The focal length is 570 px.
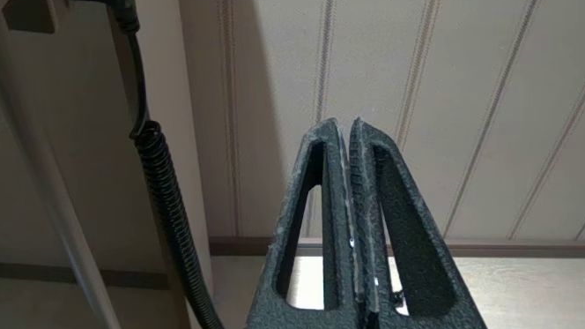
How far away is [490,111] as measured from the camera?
2.792 ft

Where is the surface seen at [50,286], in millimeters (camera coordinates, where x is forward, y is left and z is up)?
(1187, 500, -251)

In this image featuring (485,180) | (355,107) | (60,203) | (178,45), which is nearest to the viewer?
(60,203)

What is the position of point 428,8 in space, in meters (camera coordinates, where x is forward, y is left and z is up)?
(0.705, -0.171, 0.195)

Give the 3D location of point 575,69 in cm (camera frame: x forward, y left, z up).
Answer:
(78.6, -39.7, 13.4)

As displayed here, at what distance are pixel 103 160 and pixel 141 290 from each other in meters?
0.41

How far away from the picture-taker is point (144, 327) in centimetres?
113.8

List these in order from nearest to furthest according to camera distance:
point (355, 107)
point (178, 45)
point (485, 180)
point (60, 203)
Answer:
point (60, 203) → point (178, 45) → point (355, 107) → point (485, 180)

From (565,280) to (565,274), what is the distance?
1.1 centimetres

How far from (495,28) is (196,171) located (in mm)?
480

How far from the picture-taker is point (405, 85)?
808mm

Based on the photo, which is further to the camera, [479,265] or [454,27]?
[479,265]

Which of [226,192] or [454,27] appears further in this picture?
[226,192]

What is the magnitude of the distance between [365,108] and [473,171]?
9.85 inches

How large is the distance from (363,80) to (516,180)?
0.38m

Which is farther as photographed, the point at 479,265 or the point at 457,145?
the point at 479,265

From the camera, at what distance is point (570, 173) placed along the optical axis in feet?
3.19

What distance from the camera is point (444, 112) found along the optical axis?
855 mm

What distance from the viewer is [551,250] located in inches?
45.50

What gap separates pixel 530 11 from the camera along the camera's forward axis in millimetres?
708

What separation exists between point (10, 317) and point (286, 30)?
84.1 cm

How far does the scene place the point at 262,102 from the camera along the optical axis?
837 mm

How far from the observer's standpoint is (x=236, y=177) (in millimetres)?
979
